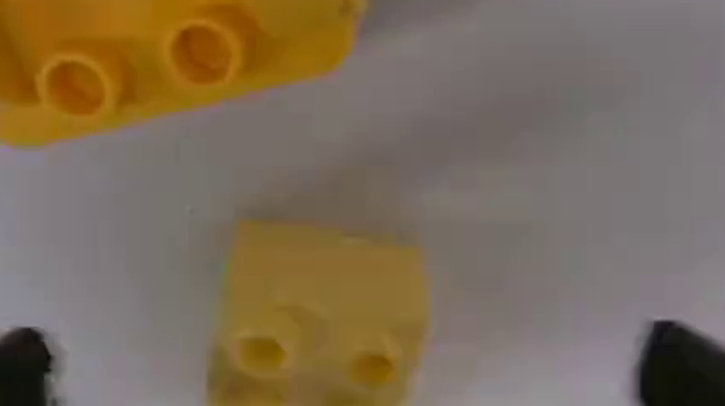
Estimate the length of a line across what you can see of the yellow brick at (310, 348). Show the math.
Actual size ≈ 3.1 cm
Edges: (216, 332), (418, 368)
Apparent size = sqrt((418 - 216)^2 + (368 - 332)^2) = 205 px
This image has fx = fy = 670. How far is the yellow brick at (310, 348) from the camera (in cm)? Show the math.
Depth = focal length * actual size / apparent size = 670 * 3.1 / 205 = 10.1 cm
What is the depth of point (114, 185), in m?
0.111
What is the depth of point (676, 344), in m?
0.084
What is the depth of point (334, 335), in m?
0.098
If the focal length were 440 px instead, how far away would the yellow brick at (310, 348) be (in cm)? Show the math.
Depth = focal length * actual size / apparent size = 440 * 3.1 / 205 = 6.7 cm
